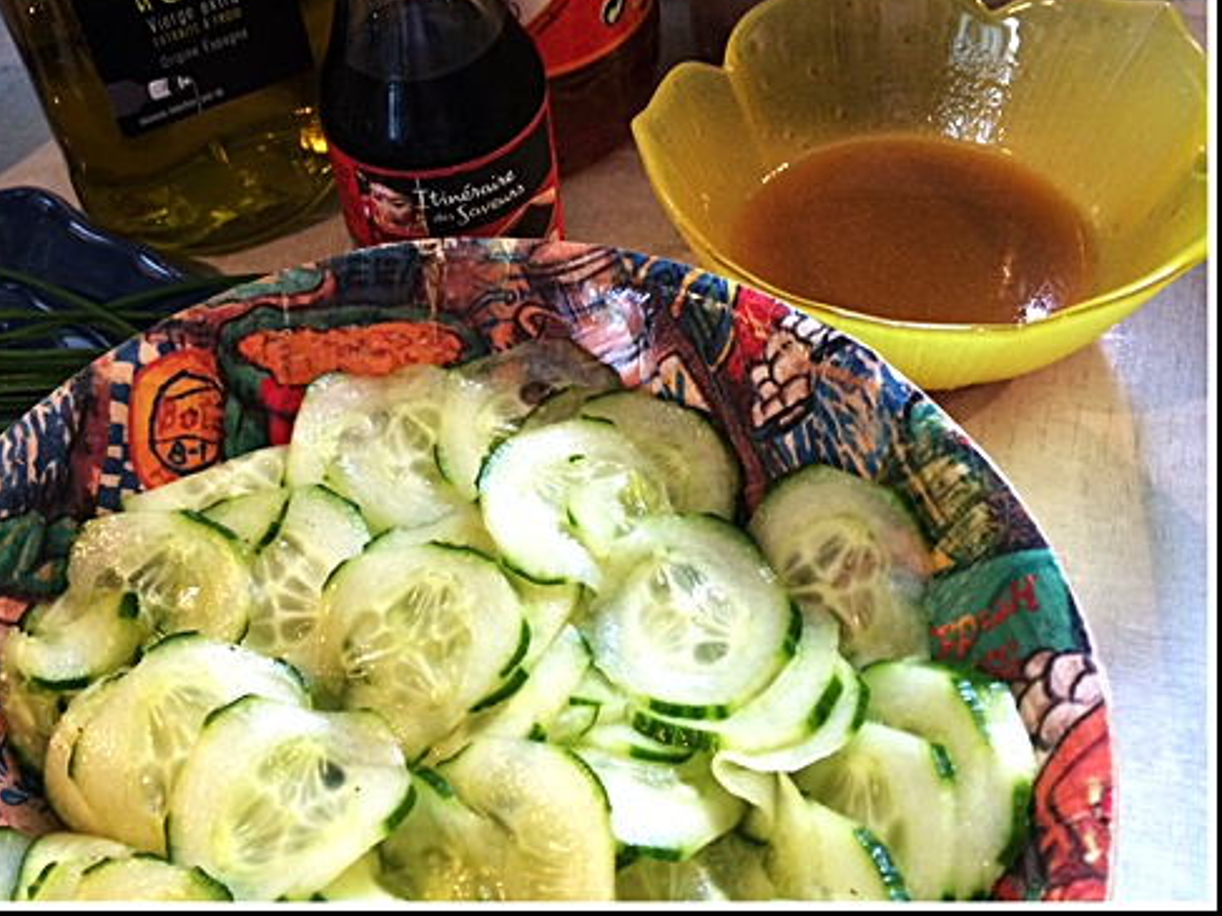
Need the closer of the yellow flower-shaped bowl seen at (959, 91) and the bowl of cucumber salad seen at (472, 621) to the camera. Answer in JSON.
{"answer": "bowl of cucumber salad"}
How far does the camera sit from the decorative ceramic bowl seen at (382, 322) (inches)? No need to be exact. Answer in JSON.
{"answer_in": 19}
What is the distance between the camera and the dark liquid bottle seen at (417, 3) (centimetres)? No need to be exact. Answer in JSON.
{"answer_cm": 51}
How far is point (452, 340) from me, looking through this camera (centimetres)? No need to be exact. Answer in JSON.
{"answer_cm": 49}
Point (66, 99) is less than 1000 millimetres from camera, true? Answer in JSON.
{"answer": true}
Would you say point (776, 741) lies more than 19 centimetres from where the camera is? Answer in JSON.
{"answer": true}
